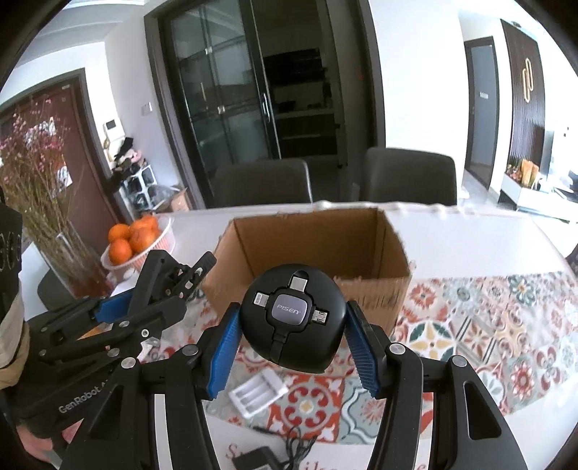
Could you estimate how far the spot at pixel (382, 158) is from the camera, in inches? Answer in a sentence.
The spot at pixel (382, 158) has a depth from the camera of 27.9 inches.

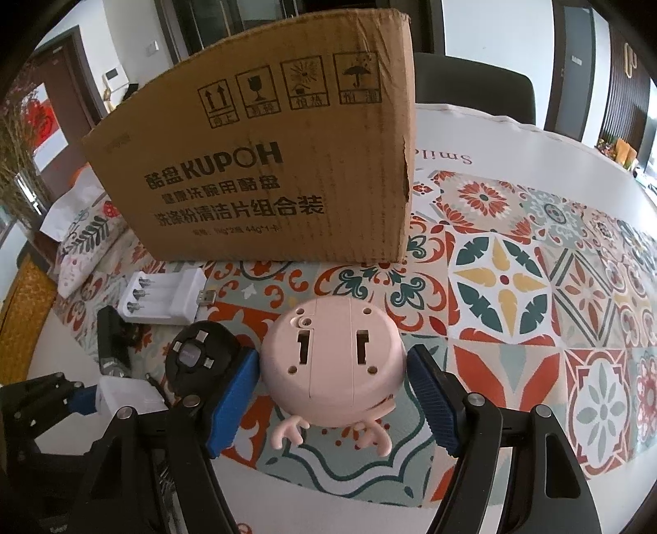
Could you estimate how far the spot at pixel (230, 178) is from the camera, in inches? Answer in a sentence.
The spot at pixel (230, 178) has a depth from the camera of 4.9 inches.

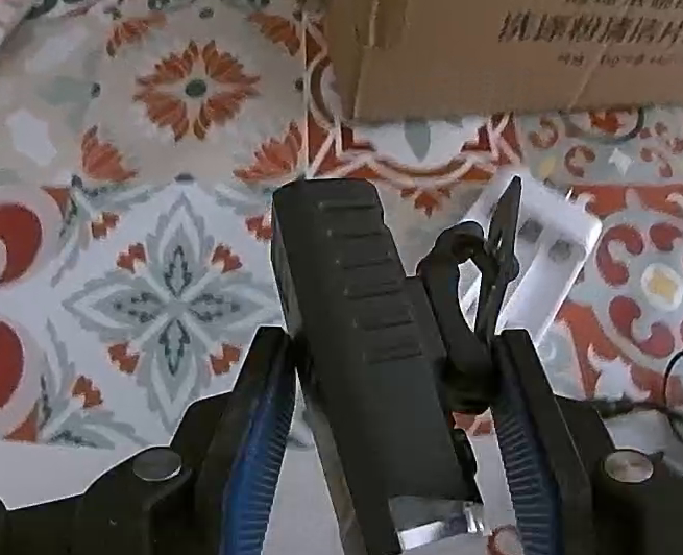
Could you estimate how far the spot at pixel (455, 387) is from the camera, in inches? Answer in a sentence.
The spot at pixel (455, 387) has a depth from the camera of 4.2 inches.

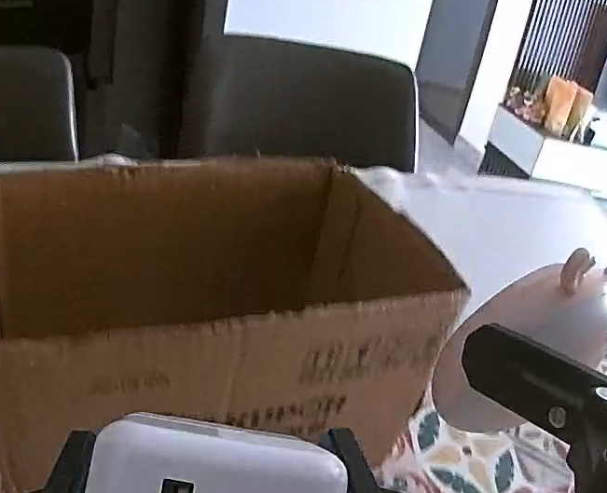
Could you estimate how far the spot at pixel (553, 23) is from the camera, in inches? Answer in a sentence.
The spot at pixel (553, 23) has a depth from the camera of 102.9 inches.

